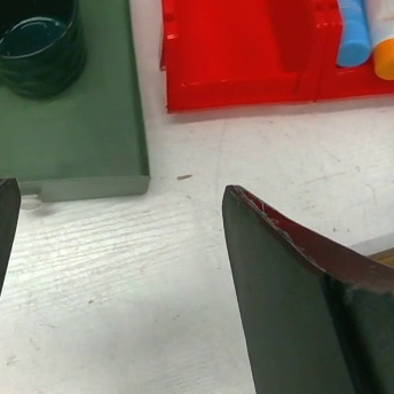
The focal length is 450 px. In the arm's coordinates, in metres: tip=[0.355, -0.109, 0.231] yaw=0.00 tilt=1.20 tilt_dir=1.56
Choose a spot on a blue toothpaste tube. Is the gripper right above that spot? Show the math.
Blue toothpaste tube: at (349, 8)
Spot straight below the gripper: (127, 249)
Gap right in the image ~ 0.177 m
Gap up in the image ~ 0.185 m
Image right, in the arm's axes = (cos(yaw), sin(yaw)) = (cos(0.00), sin(0.00)) = (1.000, 0.000)
Image up, in the arm's axes = (-sin(yaw), cos(yaw)) = (0.000, 1.000)
Move = gap right * image right + gap up * image up = 0.177 * (1.000, 0.000) + 0.185 * (0.000, 1.000) = (0.177, 0.185) m
Target = tip + move = (0.355, -0.109) + (0.177, 0.185) = (0.532, 0.076) m
Distance to move = sqrt(0.177**2 + 0.185**2) = 0.256 m
Lined up (within 0.02 m)? 0.256 >= 0.02, so no
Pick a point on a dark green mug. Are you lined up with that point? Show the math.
Dark green mug: at (21, 22)
Spot straight below the gripper: (127, 249)
Gap right in the image ~ -0.096 m
Gap up in the image ~ 0.193 m
Image right, in the arm's axes = (cos(yaw), sin(yaw)) = (cos(0.00), sin(0.00)) = (1.000, 0.000)
Image up, in the arm's axes = (-sin(yaw), cos(yaw)) = (0.000, 1.000)
Move = gap right * image right + gap up * image up = -0.096 * (1.000, 0.000) + 0.193 * (0.000, 1.000) = (-0.096, 0.193) m
Target = tip + move = (0.355, -0.109) + (-0.096, 0.193) = (0.259, 0.084) m
Distance to move = sqrt((-0.096)**2 + 0.193**2) = 0.216 m
Lined up (within 0.02 m)? 0.216 >= 0.02, so no
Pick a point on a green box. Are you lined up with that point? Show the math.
Green box: at (102, 68)
Spot straight below the gripper: (127, 249)
Gap right in the image ~ -0.024 m
Gap up in the image ~ 0.156 m
Image right, in the arm's axes = (cos(yaw), sin(yaw)) = (cos(0.00), sin(0.00)) = (1.000, 0.000)
Image up, in the arm's axes = (-sin(yaw), cos(yaw)) = (0.000, 1.000)
Move = gap right * image right + gap up * image up = -0.024 * (1.000, 0.000) + 0.156 * (0.000, 1.000) = (-0.024, 0.156) m
Target = tip + move = (0.355, -0.109) + (-0.024, 0.156) = (0.331, 0.047) m
Distance to move = sqrt((-0.024)**2 + 0.156**2) = 0.158 m
Lined up (within 0.02 m)? 0.158 >= 0.02, so no
